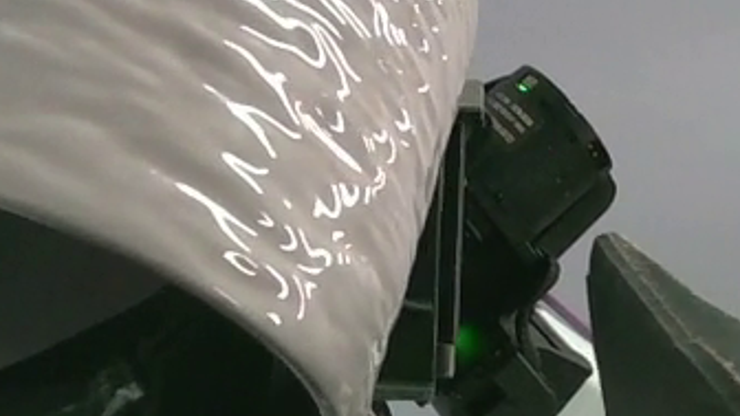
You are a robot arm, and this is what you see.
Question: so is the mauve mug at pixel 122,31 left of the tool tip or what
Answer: yes

